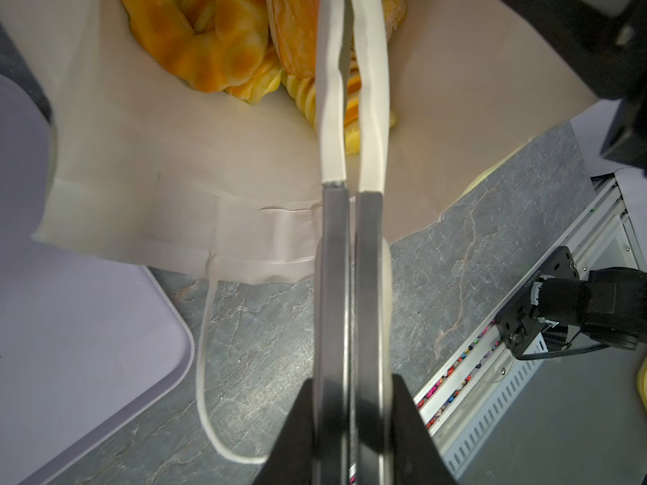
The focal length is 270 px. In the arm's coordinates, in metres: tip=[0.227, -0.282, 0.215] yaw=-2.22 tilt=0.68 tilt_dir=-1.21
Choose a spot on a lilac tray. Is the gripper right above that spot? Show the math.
Lilac tray: at (38, 314)
Spot straight below the gripper: (345, 396)
Gap right in the picture ≈ -0.171 m
Gap up in the picture ≈ 0.010 m
Picture right, in the arm's axes = (cos(yaw), sin(yaw)) = (cos(-2.22), sin(-2.22)) = (-0.605, -0.797)
Picture up, in the arm's axes = (-sin(yaw), cos(yaw)) = (0.797, -0.605)
Move = gap right × picture right + gap up × picture up = -0.171 × (-0.605, -0.797) + 0.010 × (0.797, -0.605) = (0.111, 0.130) m
Target = tip + move = (0.227, -0.282) + (0.111, 0.130) = (0.338, -0.152) m
Length of the move = √(0.111² + 0.130²) = 0.171 m
Lined up (within 0.02 m)? 0.171 ≥ 0.02, so no
